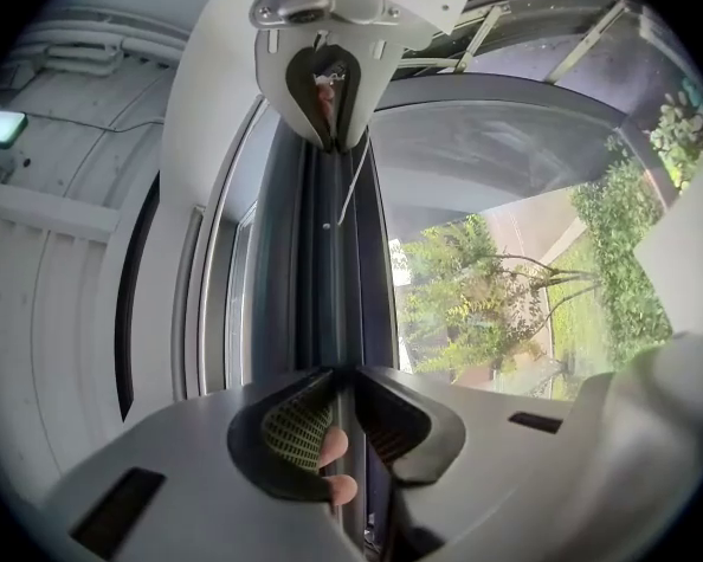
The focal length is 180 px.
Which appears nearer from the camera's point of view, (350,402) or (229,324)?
(350,402)

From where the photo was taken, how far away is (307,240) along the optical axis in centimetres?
12.7

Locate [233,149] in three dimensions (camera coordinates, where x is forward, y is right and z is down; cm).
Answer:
(20.8, -18.2, -20.4)

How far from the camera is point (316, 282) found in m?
0.122

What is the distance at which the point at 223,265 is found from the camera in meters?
0.658

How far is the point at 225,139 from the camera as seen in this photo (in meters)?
0.340

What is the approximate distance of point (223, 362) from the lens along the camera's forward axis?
586 mm

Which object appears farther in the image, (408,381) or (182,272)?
(182,272)

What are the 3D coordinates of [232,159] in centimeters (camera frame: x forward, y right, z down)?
(20.4, -17.6, -18.1)

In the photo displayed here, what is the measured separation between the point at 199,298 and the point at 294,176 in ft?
0.546

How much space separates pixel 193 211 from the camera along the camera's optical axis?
1.909 feet

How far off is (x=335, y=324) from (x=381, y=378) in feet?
0.145

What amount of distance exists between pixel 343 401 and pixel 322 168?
0.181 m

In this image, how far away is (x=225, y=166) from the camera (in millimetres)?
202

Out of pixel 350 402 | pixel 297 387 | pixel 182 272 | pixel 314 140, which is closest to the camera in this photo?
pixel 297 387

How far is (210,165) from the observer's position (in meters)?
0.407

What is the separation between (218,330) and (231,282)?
0.670 ft

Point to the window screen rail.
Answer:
[326,247]
